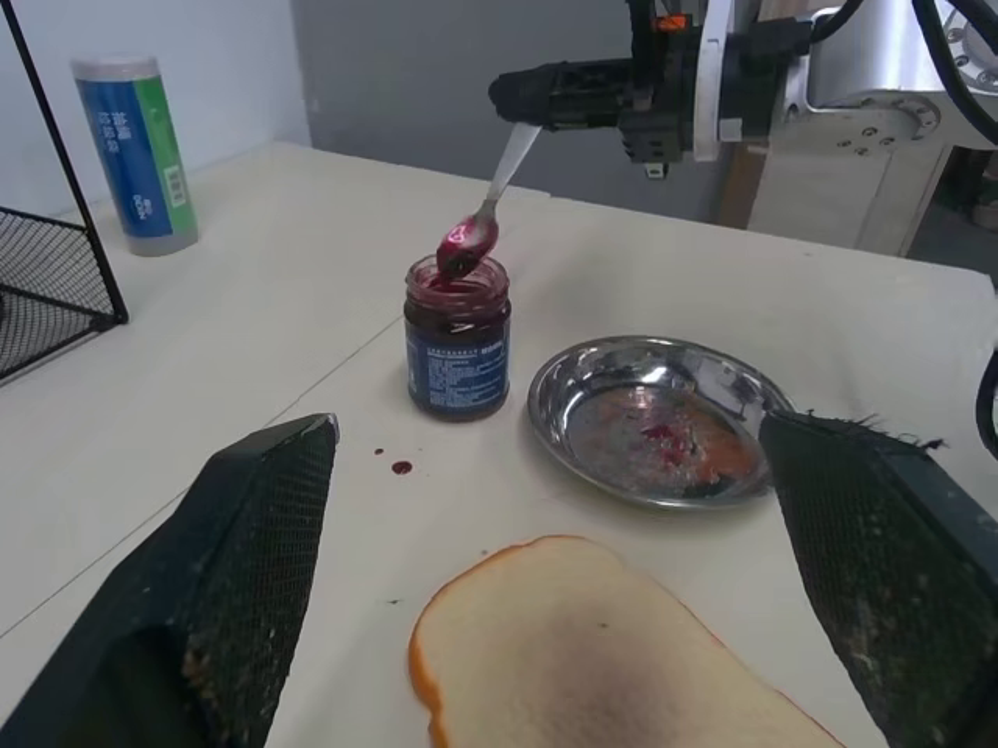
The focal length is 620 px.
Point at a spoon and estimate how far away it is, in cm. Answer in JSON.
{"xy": [473, 237], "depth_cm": 30.4}
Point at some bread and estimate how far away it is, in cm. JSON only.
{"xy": [552, 647], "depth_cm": 22.5}
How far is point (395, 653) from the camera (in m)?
0.236
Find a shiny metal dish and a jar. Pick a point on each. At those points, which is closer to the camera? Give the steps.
Shiny metal dish: at (652, 419), depth ≈ 34.4 cm
Jar: at (456, 318), depth ≈ 30.8 cm
Comparison: 30.8 < 34.4
Answer: jar
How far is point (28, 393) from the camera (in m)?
0.360
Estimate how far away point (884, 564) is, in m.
0.070
